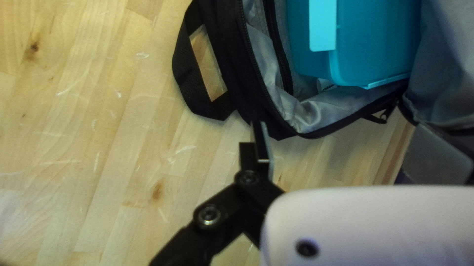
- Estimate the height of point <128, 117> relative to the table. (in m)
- 0.000 metres.
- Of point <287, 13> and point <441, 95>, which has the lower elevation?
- Point <287, 13>.
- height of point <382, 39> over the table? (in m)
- 0.101 metres.
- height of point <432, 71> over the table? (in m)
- 0.135 metres.
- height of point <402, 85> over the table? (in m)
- 0.095 metres.
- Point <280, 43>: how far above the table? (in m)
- 0.024 metres.
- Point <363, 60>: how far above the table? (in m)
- 0.099 metres.
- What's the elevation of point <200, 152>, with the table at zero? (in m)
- 0.000 metres.
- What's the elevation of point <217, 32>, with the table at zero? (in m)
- 0.024 metres.
